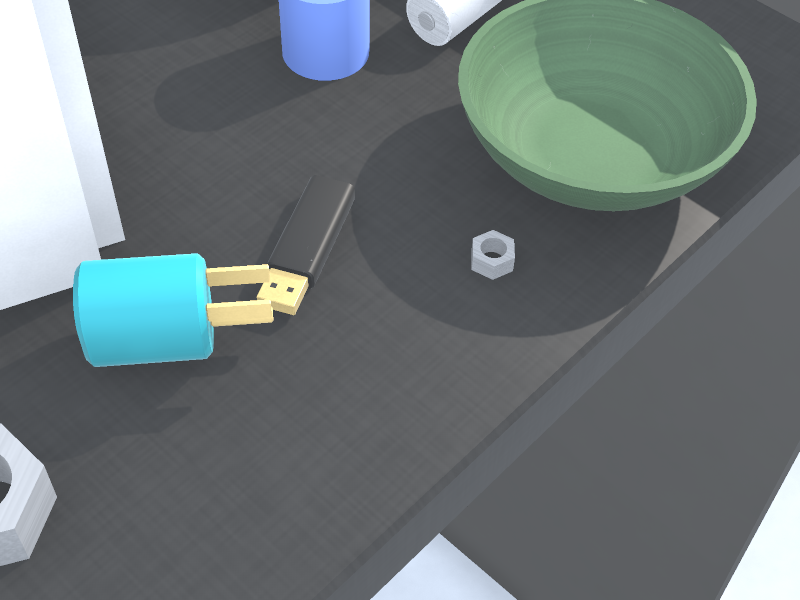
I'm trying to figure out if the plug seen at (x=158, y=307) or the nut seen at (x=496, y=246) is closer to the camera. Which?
the plug
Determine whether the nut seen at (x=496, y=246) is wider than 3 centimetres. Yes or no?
no
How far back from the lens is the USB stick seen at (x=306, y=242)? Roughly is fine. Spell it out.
thirty-seven centimetres
